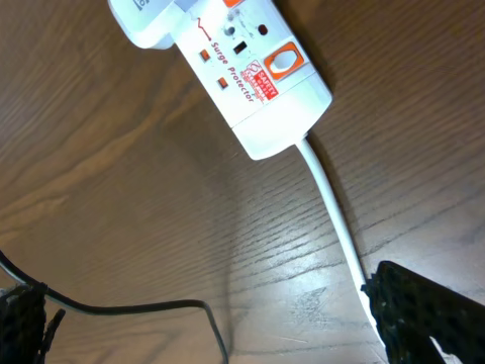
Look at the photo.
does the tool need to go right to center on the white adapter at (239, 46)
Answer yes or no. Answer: yes
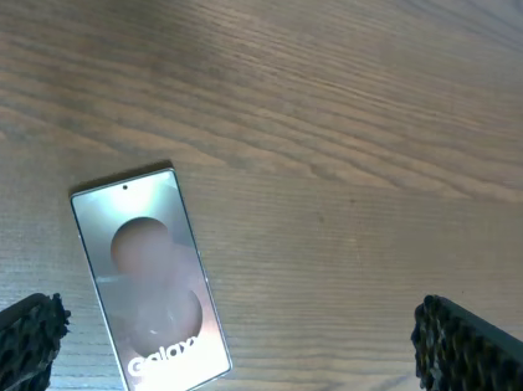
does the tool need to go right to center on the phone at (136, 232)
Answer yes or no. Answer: no
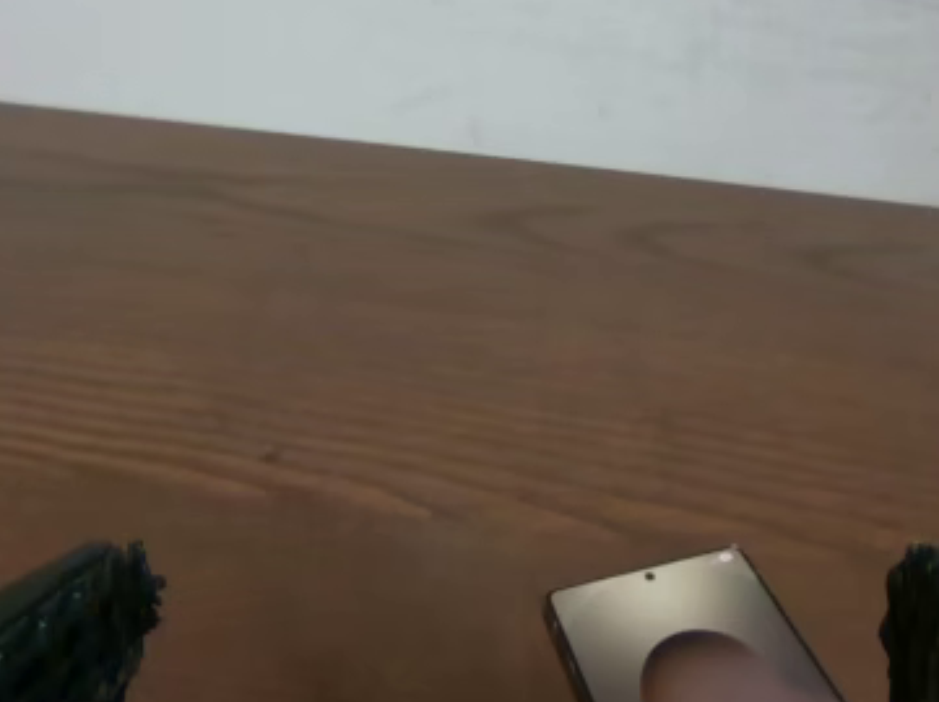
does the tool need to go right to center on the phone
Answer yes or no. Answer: yes
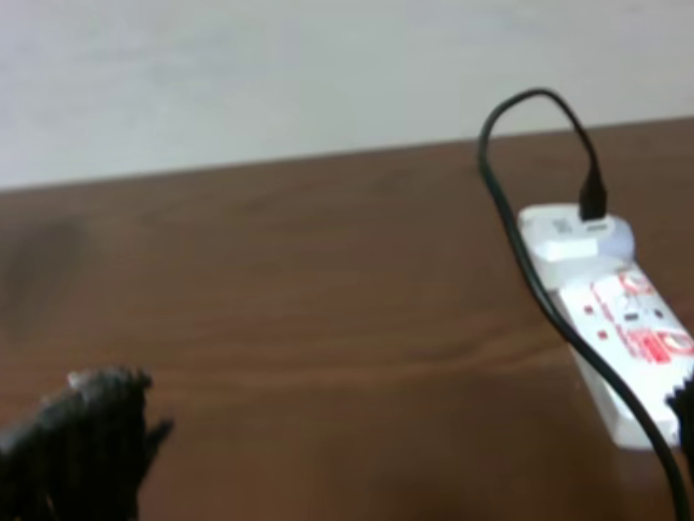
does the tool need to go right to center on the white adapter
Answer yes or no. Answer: yes
